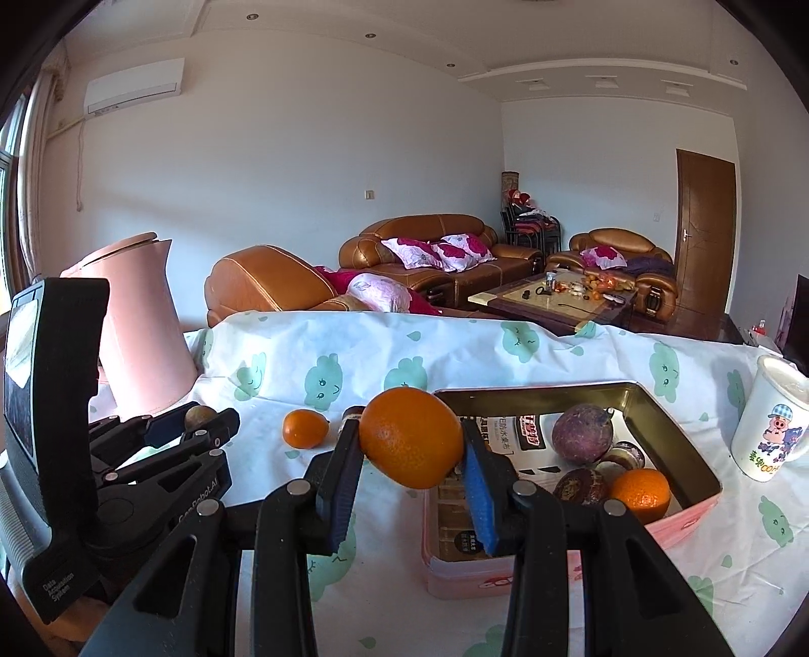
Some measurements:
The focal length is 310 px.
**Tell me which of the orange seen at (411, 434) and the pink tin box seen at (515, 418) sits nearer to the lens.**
the orange

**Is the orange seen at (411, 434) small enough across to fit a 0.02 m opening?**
no

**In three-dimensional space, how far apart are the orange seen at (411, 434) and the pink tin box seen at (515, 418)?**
18.2 cm

